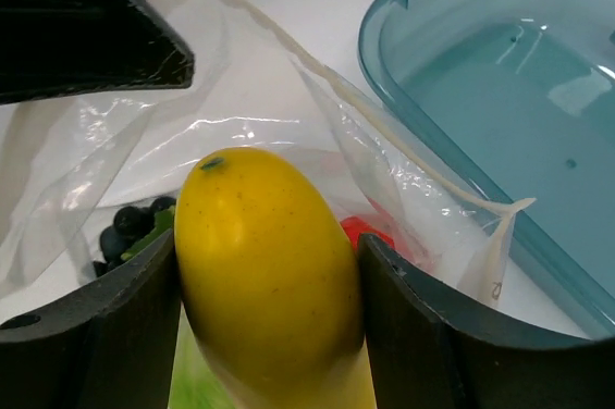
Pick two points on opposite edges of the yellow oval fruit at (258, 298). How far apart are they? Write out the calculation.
Actual size ≈ 4.9 cm
Edge pixels: (185, 309), (359, 285)
Size in pixels = √((359 − 185)² + (309 − 285)²) = 176 px
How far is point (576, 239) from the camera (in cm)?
32.2
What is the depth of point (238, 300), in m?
0.105
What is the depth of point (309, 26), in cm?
42.3
